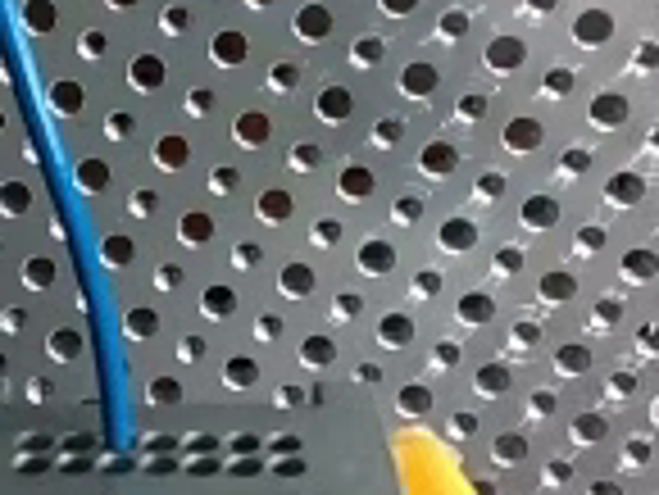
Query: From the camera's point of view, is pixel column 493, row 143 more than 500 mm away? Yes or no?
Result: No.
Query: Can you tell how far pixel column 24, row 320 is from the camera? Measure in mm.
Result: 337
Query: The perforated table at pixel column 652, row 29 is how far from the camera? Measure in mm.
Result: 327
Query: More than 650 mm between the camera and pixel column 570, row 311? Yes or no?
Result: No.
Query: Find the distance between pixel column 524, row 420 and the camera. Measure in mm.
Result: 357
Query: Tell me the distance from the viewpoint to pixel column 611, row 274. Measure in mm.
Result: 346
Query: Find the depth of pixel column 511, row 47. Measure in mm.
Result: 328
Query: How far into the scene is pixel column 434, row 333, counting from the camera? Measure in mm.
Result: 347
